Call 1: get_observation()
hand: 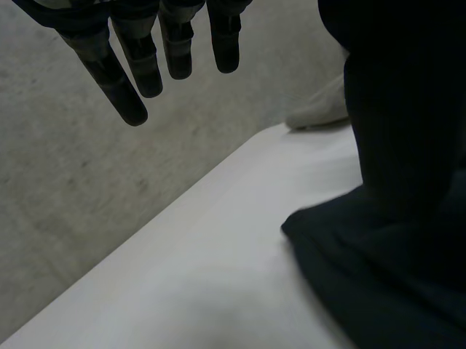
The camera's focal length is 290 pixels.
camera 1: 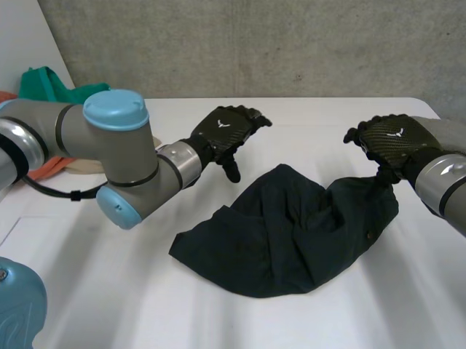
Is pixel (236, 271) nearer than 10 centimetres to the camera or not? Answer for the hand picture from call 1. no
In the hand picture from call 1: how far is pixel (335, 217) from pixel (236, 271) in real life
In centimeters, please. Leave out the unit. 11.7
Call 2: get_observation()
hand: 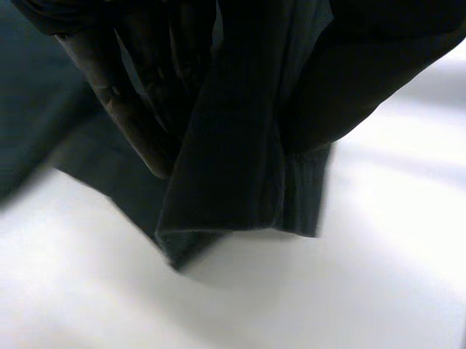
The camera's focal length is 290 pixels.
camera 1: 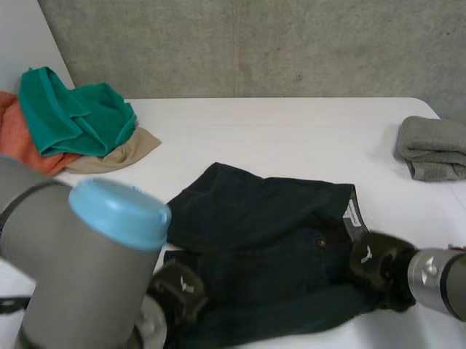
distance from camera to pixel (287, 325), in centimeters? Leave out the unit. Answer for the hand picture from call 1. 20.8
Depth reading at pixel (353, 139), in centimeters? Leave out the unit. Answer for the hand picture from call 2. 30.6
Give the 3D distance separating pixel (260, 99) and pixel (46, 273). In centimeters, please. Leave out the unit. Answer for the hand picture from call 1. 74.0
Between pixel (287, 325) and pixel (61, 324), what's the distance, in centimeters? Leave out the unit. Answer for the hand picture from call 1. 33.8
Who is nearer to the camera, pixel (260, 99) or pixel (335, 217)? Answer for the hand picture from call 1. pixel (335, 217)
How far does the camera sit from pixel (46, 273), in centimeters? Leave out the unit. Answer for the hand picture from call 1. 47.5
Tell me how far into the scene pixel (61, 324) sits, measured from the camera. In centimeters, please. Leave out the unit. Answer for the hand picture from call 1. 38.4
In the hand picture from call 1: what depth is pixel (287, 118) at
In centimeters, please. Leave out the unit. 68.6
